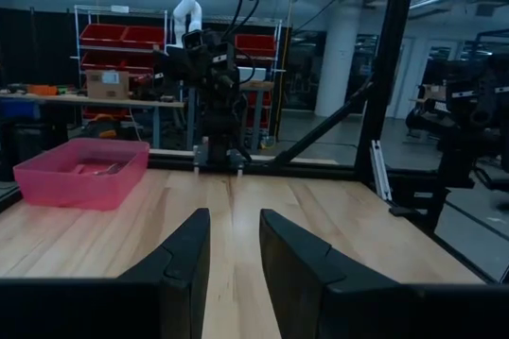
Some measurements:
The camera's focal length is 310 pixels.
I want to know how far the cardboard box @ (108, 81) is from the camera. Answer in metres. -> 2.629 metres
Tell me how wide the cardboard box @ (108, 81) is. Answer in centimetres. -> 23.1 centimetres
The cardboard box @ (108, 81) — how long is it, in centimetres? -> 34.7 centimetres
